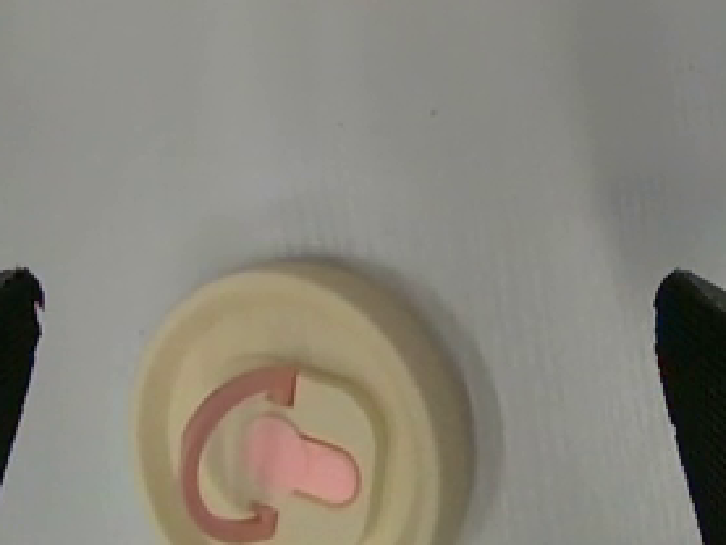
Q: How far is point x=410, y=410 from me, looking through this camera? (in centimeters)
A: roughly 30.2 cm
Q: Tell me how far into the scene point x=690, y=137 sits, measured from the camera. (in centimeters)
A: roughly 27.3 cm
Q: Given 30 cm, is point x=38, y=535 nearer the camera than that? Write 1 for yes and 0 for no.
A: 0
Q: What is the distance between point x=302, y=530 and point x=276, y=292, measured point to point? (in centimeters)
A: roughly 7.4 cm
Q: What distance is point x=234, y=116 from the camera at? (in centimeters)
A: roughly 34.0 cm
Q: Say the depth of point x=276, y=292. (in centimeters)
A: roughly 32.1 cm
